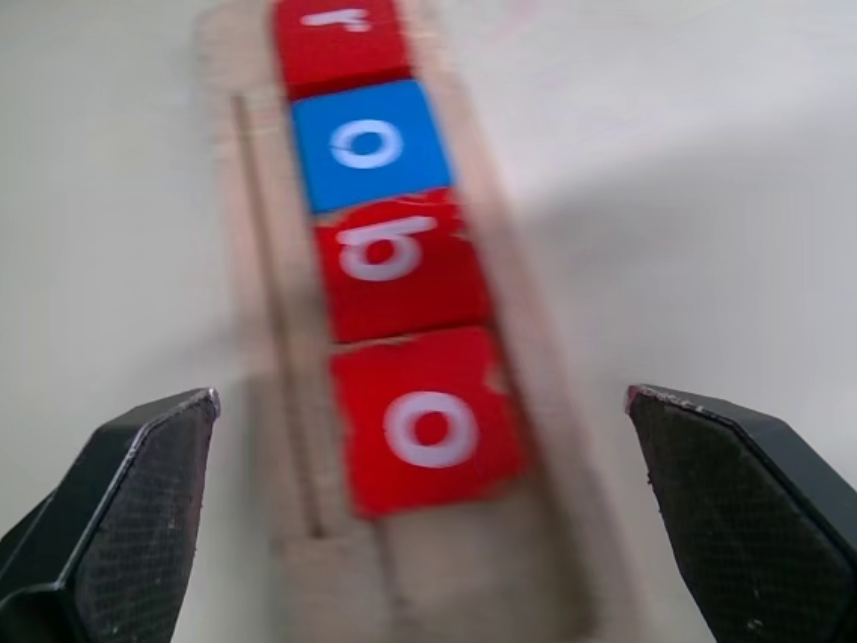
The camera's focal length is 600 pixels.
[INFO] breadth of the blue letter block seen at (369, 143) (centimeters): 3.0
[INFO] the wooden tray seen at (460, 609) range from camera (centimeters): 10.1
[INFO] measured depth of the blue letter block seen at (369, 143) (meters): 0.130
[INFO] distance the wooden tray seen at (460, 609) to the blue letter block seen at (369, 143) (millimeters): 96
